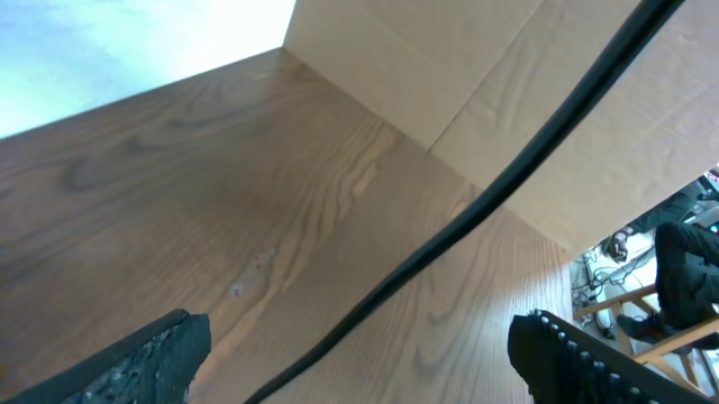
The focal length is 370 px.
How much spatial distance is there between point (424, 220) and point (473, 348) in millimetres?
228

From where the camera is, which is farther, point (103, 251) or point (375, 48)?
point (375, 48)

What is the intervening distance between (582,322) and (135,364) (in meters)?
2.504

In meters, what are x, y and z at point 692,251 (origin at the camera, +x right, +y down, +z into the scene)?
(1.376, 0.206, 1.504)

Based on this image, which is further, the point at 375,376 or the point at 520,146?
the point at 520,146

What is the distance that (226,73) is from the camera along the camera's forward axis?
66.5cm

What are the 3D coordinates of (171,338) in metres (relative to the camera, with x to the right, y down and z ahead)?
(-0.044, 0.031, 0.084)

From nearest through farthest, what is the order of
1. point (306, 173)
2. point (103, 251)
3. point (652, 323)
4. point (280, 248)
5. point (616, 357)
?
1. point (616, 357)
2. point (103, 251)
3. point (280, 248)
4. point (306, 173)
5. point (652, 323)

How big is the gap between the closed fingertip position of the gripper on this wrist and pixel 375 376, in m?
0.365

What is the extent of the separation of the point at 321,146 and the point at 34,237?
0.415m

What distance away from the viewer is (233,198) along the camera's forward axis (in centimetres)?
49.1

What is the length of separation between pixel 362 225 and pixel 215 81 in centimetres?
36.2

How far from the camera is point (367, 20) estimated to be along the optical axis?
0.715 meters

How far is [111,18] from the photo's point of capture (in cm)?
42.7

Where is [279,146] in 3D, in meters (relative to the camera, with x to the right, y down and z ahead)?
(-0.137, -0.093, 0.603)

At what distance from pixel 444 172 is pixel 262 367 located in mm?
560

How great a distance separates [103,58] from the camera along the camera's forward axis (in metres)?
0.451

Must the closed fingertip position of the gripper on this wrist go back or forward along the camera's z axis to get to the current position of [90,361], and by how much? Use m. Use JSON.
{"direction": "back", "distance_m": 0.029}

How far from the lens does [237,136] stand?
0.572 m

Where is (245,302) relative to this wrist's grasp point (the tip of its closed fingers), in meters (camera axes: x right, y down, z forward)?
(-0.129, 0.078, 0.312)

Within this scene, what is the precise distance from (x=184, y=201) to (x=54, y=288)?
159mm

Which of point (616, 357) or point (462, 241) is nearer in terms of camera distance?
point (616, 357)

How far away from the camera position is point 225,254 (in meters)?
0.433

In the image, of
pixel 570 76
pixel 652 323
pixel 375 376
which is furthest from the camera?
pixel 652 323

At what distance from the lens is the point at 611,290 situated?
7.962ft

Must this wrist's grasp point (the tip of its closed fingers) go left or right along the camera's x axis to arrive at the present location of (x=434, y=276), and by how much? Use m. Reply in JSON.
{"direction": "right", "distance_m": 0.114}

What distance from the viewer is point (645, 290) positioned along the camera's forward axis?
1.640 metres
